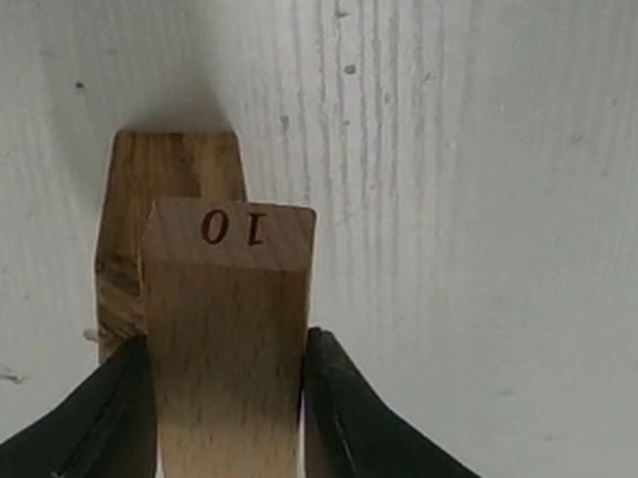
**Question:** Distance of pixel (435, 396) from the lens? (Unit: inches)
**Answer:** ~10.2 in

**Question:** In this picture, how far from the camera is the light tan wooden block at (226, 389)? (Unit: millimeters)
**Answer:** ~144 mm

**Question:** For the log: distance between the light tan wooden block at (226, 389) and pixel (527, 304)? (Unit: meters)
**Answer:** ~0.126 m

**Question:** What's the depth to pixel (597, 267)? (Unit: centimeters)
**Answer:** ~24.3 cm

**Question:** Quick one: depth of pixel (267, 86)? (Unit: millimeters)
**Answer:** ~203 mm

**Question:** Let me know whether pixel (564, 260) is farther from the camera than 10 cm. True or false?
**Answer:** true

